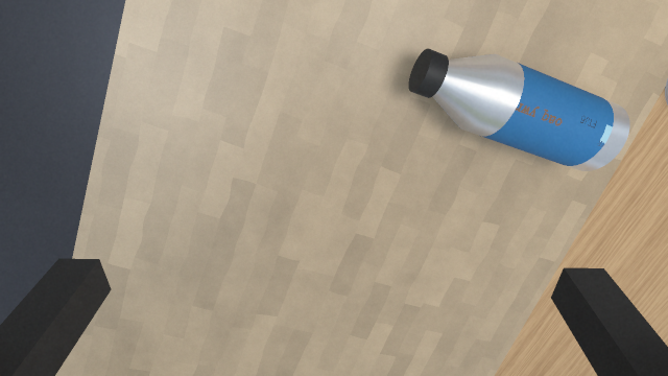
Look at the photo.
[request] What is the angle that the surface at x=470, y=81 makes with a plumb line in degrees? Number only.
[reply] 63
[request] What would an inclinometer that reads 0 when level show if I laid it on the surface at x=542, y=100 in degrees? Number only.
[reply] 17
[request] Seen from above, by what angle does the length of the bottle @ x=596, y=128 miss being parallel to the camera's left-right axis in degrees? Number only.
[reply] 19
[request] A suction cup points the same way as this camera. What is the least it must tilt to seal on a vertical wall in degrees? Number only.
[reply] 69
